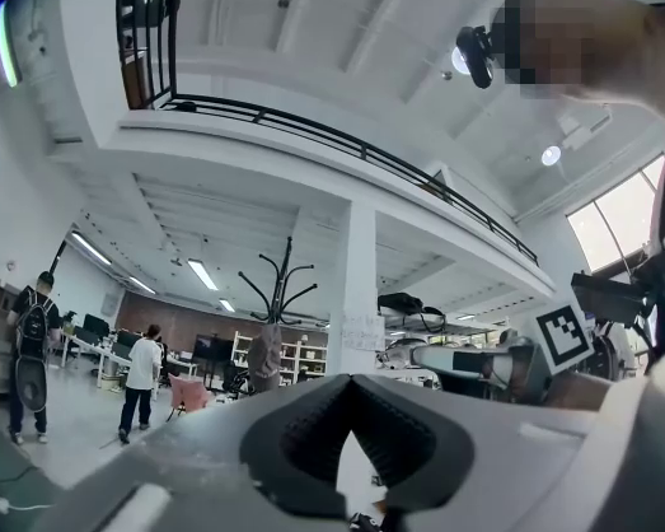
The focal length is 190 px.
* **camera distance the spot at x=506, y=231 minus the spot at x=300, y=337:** -2.6 metres
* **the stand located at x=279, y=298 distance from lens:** 0.9 metres
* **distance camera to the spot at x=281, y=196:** 1.5 metres
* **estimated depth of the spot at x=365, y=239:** 1.3 metres
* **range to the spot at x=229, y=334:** 4.8 metres
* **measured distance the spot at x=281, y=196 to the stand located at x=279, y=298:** 1.0 metres
